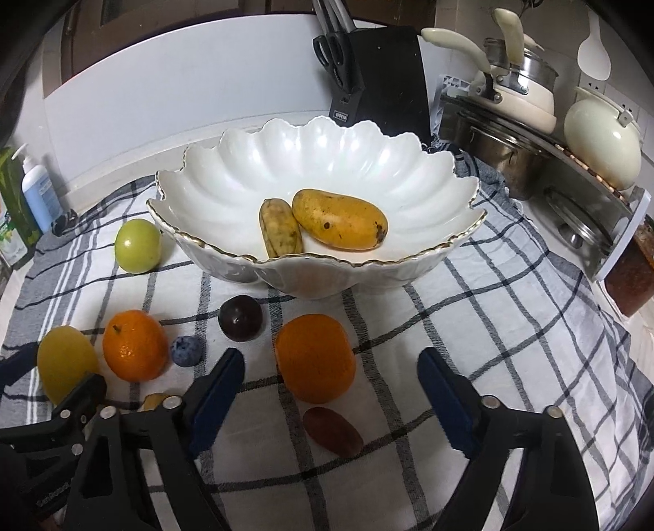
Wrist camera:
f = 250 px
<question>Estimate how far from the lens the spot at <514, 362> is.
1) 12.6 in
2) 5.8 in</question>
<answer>2) 5.8 in</answer>
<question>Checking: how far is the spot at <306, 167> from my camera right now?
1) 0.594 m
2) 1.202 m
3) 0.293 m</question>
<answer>3) 0.293 m</answer>
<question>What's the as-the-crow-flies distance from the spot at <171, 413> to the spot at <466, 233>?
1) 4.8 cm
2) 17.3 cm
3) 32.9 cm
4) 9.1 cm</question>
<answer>2) 17.3 cm</answer>
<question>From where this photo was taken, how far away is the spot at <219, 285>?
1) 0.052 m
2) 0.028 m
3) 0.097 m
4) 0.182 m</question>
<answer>4) 0.182 m</answer>
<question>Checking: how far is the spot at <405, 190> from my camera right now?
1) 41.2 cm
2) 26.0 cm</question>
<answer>2) 26.0 cm</answer>
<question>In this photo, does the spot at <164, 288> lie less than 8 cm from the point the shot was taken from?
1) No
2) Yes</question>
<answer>1) No</answer>
